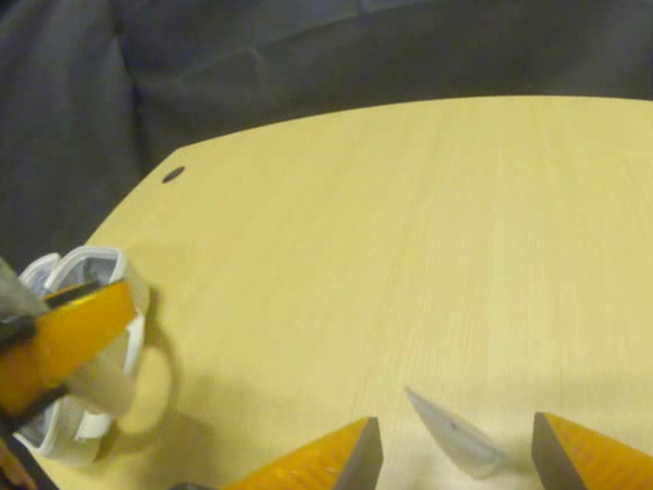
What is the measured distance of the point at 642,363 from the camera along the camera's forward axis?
140 millimetres

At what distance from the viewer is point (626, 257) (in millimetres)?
196

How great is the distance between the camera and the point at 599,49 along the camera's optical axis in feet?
1.356

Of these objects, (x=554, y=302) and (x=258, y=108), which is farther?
(x=258, y=108)

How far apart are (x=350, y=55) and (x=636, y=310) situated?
0.705 metres

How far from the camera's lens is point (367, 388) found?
8.33 inches

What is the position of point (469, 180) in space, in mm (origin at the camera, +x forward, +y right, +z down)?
(326, 135, -73)

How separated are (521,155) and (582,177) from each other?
0.074 m

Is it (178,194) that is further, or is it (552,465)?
(178,194)

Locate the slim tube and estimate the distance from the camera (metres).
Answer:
(457, 441), 0.079 metres

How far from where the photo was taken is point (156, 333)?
336 mm

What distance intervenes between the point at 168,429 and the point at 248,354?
0.356 ft

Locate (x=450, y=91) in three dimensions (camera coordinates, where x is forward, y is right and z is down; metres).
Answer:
(0.607, 0.211, -0.337)

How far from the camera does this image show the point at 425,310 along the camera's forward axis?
0.237 meters

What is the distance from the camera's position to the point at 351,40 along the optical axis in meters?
0.628

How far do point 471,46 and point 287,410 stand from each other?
67.6cm

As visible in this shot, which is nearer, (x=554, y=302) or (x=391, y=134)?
(x=554, y=302)

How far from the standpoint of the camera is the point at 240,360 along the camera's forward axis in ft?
0.882
